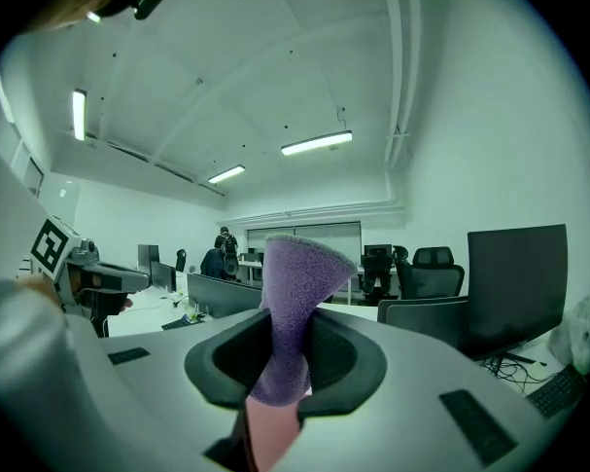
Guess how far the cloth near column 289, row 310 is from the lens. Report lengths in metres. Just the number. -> 0.082
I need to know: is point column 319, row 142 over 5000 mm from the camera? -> nope
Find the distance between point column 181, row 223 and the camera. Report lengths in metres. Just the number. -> 3.400
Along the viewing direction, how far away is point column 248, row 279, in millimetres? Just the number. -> 4059
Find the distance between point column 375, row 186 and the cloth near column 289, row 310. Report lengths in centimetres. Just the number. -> 329.8
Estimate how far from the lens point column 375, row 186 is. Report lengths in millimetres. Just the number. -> 2729
